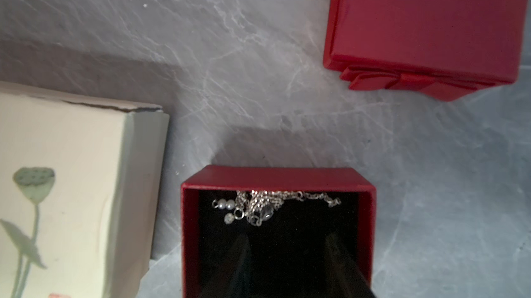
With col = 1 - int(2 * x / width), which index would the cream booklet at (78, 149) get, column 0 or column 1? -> column 1
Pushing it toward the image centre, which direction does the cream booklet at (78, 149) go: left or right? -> right
